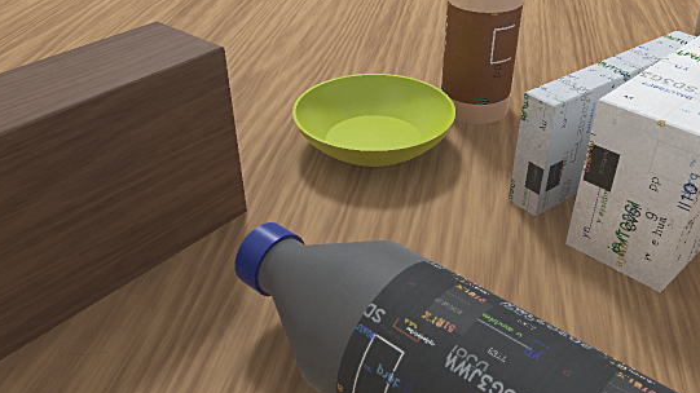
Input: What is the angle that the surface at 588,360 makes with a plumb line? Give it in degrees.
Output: 71
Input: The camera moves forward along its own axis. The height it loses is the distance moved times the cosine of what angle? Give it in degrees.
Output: 54
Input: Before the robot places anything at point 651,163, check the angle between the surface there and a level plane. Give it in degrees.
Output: 90
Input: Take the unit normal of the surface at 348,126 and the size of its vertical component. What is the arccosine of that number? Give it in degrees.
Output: 1
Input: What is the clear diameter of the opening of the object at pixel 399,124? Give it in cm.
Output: 10.0
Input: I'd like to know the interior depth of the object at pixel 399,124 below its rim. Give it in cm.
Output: 2.2
